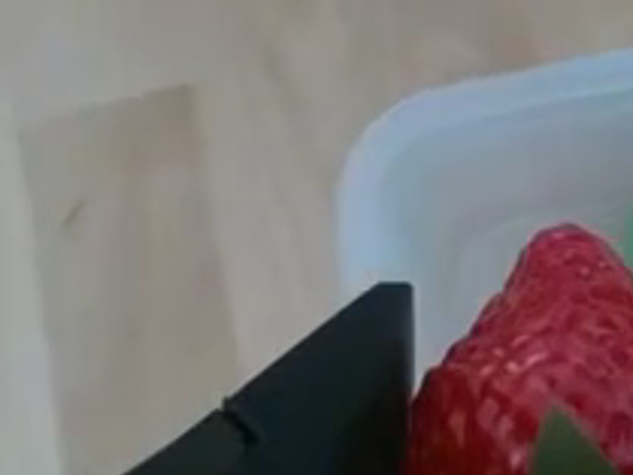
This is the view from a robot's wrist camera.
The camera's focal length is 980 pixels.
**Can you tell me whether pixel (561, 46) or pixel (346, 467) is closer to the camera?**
Pixel (346, 467).

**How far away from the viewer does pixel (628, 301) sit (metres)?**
Approximately 0.095 metres.

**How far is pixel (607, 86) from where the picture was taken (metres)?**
Approximately 0.200 metres.

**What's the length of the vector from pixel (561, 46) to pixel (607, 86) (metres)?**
Approximately 0.061 metres.

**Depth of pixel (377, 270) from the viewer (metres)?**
Approximately 0.203 metres.

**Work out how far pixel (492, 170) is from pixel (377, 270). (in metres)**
Approximately 0.041 metres.

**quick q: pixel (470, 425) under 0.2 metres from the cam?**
Yes.

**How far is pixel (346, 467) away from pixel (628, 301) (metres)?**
Approximately 0.036 metres.

